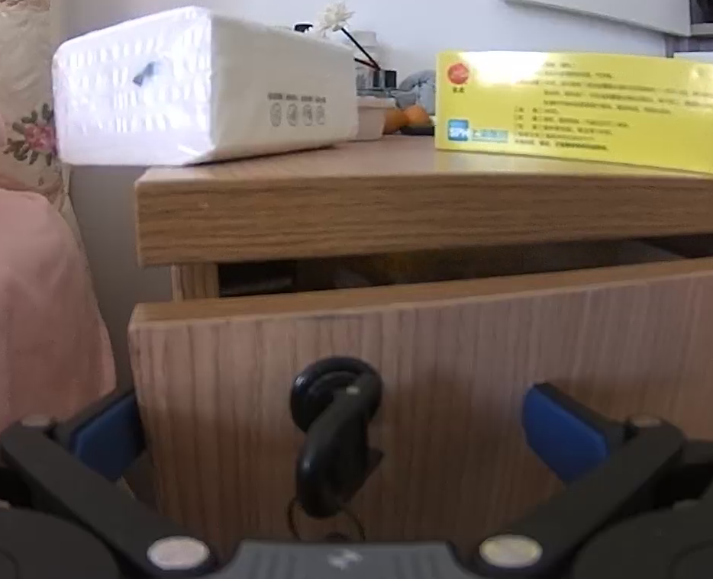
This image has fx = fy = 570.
* **d(pixel (230, 335), the drawer at pixel (506, 358)) (cm):** 7
* **estimated depth of the black handle at pixel (334, 396) (cm):** 12
* **depth gap pixel (562, 200) vs the drawer at pixel (506, 358) (cm):** 6
* **range to pixel (513, 455) (cm):** 14
* **viewer distance to pixel (92, 129) (cm):** 21
* **pixel (282, 141) depth (from camera) (cm):** 23
* **pixel (9, 94) or pixel (472, 474) in front:** pixel (472, 474)
* **estimated depth of pixel (230, 335) (cm):** 12
